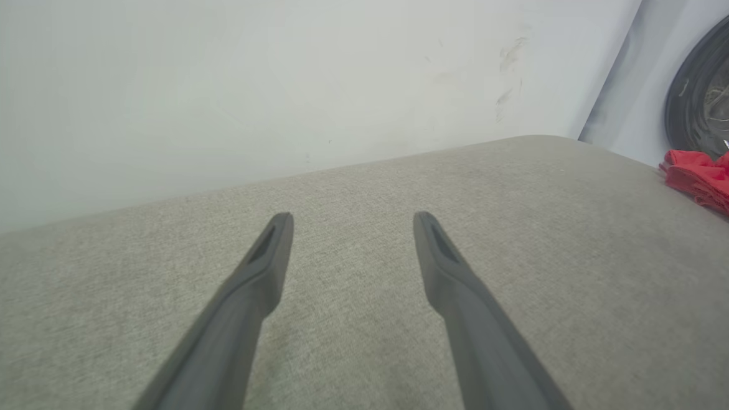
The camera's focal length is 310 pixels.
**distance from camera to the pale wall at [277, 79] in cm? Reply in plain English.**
Roughly 40.5 cm.

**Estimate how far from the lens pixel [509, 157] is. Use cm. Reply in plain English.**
Maybe 39.8 cm.

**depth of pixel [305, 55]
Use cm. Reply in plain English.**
Close to 40.9 cm.

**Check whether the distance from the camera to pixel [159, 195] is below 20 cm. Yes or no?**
no

